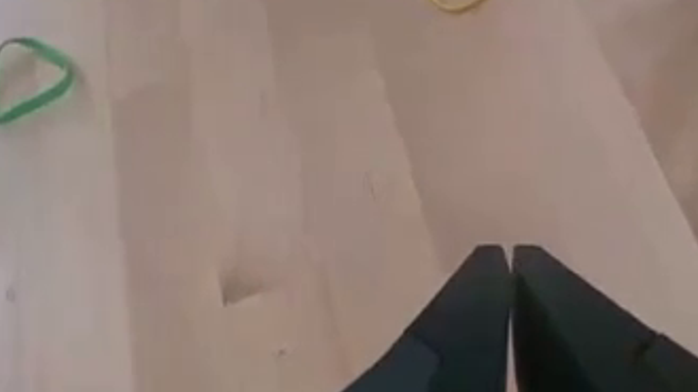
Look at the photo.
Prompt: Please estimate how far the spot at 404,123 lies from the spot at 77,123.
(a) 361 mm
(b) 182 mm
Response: b

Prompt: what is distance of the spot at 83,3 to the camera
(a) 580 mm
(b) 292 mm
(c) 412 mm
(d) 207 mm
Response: c

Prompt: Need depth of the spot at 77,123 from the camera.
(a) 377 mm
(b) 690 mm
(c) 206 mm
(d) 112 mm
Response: a

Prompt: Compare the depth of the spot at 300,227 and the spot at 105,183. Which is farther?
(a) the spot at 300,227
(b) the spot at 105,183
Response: b

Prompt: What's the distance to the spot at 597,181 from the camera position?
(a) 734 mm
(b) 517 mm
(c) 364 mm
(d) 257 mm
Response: d

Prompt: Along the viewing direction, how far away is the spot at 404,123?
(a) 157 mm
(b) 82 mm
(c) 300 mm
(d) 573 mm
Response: c

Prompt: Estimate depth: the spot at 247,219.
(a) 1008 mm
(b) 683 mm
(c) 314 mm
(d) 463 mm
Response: c

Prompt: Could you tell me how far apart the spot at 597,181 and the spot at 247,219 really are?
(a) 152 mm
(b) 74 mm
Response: a

